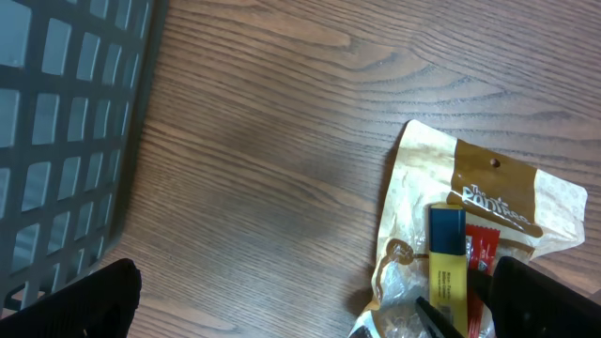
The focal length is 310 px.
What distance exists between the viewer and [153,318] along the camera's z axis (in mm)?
301

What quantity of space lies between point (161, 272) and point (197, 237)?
0.178ft

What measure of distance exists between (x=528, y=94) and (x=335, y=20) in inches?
6.57

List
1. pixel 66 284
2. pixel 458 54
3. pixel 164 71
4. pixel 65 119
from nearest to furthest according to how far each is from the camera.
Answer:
pixel 65 119, pixel 66 284, pixel 458 54, pixel 164 71

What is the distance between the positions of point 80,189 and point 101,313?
0.150 meters

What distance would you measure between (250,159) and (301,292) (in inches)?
5.21

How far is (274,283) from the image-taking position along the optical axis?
28.5 centimetres

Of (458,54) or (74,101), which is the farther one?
(458,54)

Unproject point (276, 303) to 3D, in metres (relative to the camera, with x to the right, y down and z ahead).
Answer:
(-0.024, 0.126, 0.287)

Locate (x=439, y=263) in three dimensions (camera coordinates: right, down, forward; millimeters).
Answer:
(101, 69, 224)

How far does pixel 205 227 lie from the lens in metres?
0.283

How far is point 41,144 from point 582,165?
0.374m

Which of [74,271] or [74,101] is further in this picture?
[74,271]

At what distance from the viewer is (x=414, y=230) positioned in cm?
23.8

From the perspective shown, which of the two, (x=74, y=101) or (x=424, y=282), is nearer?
(x=74, y=101)

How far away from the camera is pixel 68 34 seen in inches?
5.89

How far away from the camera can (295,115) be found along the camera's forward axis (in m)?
0.262

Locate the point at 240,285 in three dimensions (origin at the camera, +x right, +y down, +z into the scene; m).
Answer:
(-0.057, 0.110, 0.288)

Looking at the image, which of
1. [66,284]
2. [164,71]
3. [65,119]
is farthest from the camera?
[164,71]

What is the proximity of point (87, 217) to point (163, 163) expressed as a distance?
0.080 m

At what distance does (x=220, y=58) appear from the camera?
0.854ft

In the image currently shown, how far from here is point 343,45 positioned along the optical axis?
0.823ft

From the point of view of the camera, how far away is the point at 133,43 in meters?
0.210
